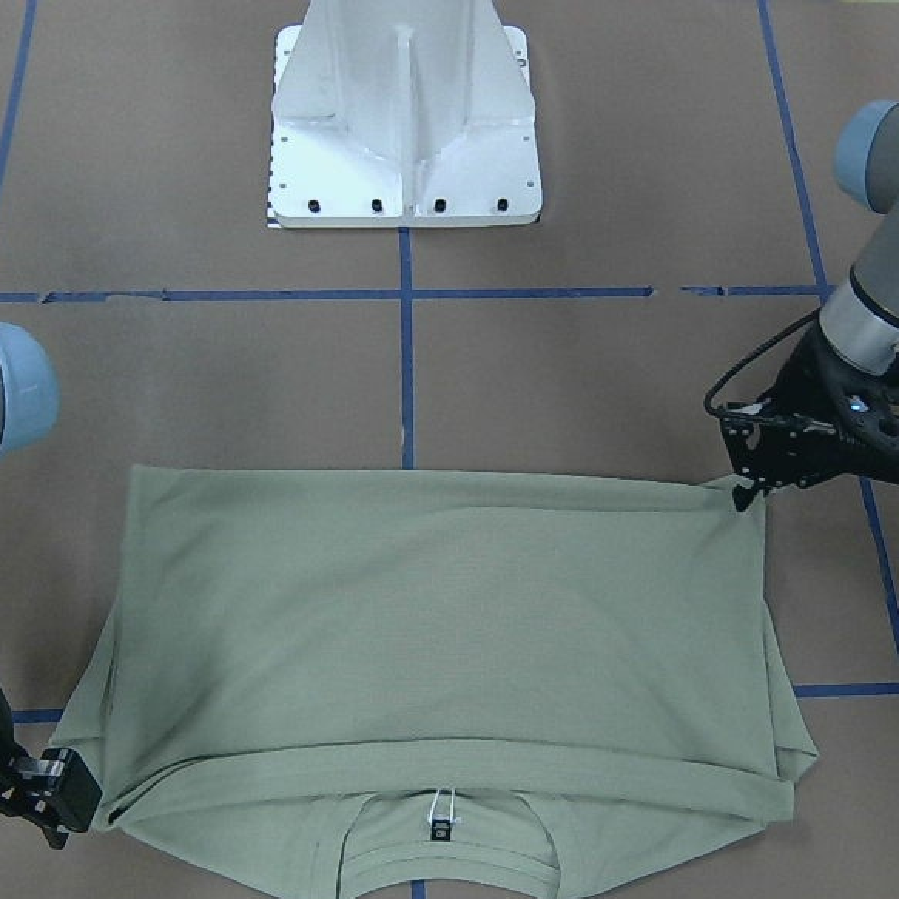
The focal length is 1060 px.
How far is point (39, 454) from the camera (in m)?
0.915
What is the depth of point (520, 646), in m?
0.848
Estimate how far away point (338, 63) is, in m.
0.981
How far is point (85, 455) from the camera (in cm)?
91.7
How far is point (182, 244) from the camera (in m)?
1.014
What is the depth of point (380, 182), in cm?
103.0
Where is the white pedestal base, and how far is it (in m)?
(386, 111), 0.976 m
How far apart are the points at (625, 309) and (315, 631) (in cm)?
43.2
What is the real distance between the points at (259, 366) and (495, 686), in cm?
37.1
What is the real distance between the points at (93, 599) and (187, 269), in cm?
34.4
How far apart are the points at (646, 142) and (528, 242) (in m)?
0.187
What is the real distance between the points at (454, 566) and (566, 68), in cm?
59.9
